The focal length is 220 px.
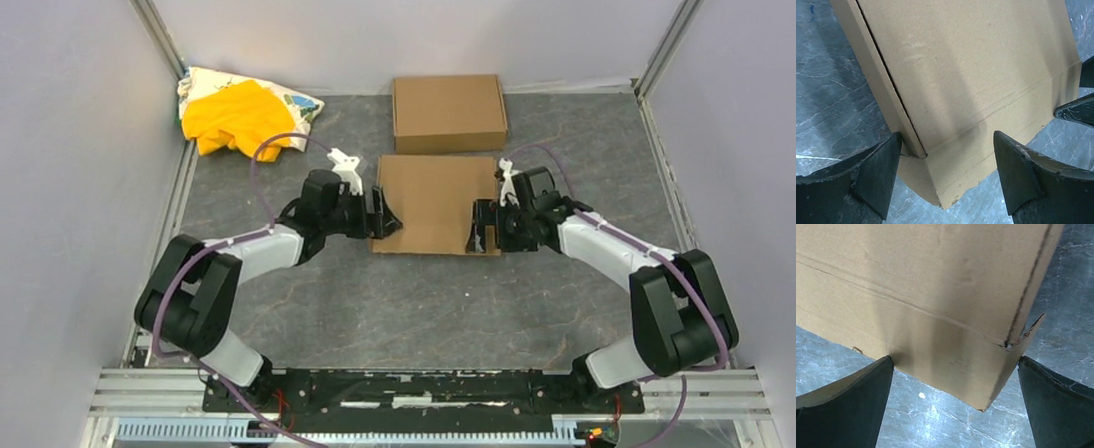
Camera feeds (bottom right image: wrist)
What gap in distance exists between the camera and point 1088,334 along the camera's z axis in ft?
0.472

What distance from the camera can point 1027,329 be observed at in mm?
159

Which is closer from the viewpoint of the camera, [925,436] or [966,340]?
[966,340]

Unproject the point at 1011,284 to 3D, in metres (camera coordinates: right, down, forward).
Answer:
(0.028, -0.021, 0.091)

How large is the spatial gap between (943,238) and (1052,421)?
9.3 centimetres

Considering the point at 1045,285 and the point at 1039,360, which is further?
the point at 1039,360

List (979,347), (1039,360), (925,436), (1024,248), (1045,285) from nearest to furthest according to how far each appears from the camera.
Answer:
(1024,248)
(979,347)
(1045,285)
(1039,360)
(925,436)

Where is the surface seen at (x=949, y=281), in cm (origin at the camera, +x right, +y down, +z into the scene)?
(0.2, -2.5, 10.2)

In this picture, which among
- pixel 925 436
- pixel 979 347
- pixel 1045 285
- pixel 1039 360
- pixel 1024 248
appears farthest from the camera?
pixel 925 436

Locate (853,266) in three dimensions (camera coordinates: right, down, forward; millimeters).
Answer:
(-50, -38, 124)

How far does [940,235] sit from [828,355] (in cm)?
23.2

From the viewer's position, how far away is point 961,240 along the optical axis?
93 millimetres

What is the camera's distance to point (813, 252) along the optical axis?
0.132m

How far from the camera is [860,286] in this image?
0.128 meters

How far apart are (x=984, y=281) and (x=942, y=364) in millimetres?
56

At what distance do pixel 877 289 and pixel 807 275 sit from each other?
5.6 cm

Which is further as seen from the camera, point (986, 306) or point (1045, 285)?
point (1045, 285)

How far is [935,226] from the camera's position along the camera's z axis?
9.5cm

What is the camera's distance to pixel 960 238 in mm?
93

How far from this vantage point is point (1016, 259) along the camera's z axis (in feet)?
0.285

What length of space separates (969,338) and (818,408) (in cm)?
6.9

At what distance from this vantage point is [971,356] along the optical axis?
0.382 ft

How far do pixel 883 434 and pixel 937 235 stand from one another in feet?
0.861
